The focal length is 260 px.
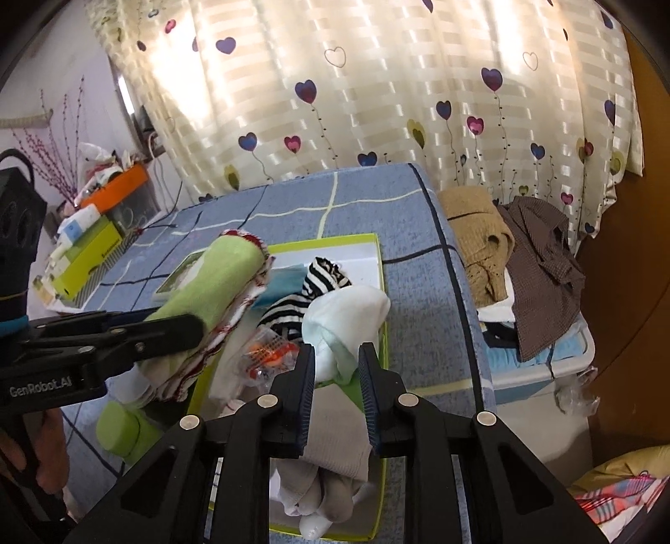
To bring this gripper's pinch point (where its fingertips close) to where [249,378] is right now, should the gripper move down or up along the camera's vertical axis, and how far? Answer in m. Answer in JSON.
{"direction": "down", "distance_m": 0.034}

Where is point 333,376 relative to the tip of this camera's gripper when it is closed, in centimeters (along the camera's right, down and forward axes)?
(-0.2, 2.9, 4.6)

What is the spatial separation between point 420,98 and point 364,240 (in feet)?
1.359

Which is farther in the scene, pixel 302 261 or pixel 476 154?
pixel 476 154

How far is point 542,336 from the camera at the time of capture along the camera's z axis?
430 millimetres

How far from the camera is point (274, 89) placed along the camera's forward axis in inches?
18.72

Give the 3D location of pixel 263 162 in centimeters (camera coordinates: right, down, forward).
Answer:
(-17.3, -29.9, 56.2)

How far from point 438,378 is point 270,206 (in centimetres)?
43.1

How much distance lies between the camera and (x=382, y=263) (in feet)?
0.964

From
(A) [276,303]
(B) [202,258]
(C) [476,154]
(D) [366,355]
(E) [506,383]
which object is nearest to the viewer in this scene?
(D) [366,355]

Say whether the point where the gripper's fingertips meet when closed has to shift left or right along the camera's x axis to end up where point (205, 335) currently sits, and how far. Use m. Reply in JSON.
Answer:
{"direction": "left", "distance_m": 0.074}

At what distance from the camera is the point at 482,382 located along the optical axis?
0.528 ft

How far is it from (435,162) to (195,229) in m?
0.576

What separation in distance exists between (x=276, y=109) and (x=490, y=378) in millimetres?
657

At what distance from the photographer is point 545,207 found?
53.6cm

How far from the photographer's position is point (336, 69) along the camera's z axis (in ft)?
1.330

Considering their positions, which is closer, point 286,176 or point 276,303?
point 276,303

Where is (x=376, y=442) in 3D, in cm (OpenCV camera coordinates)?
(1.3, 4.7, 6.6)

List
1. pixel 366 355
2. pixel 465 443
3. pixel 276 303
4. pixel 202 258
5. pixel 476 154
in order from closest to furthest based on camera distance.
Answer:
pixel 465 443, pixel 366 355, pixel 202 258, pixel 276 303, pixel 476 154

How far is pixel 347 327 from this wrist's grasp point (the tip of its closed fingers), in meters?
0.043

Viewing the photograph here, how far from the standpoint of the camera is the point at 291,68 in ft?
1.433

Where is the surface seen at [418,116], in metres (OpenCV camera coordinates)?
(0.192, -0.381, 0.472)

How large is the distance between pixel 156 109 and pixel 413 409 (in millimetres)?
786

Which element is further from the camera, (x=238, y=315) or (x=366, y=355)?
(x=238, y=315)

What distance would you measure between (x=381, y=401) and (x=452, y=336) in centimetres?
14.3

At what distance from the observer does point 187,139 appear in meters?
0.536

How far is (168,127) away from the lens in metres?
0.481
